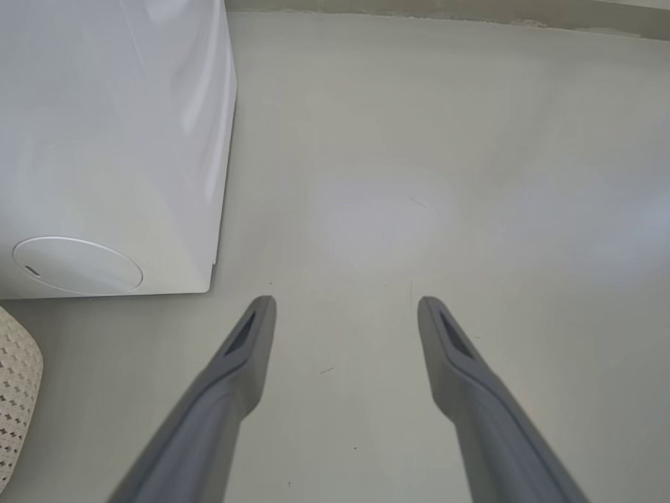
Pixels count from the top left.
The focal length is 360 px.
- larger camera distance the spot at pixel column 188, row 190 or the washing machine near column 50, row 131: The spot at pixel column 188, row 190
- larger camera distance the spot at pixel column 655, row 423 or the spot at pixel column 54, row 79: The spot at pixel column 655, row 423
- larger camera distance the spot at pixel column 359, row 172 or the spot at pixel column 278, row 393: The spot at pixel column 359, row 172
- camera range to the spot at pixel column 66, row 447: 31.3 centimetres
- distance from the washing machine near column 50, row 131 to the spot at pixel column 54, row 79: 3.9 centimetres
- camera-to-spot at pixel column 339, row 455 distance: 32.7 centimetres
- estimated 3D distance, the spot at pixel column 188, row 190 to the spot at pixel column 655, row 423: 51.0 centimetres
